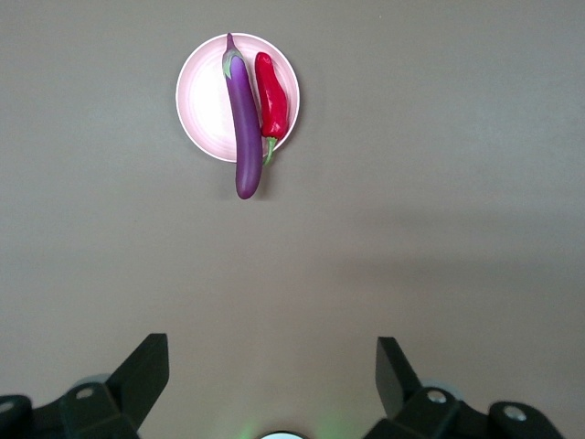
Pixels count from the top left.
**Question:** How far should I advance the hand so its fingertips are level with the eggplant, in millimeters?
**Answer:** around 389 millimetres

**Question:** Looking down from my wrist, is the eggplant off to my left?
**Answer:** yes

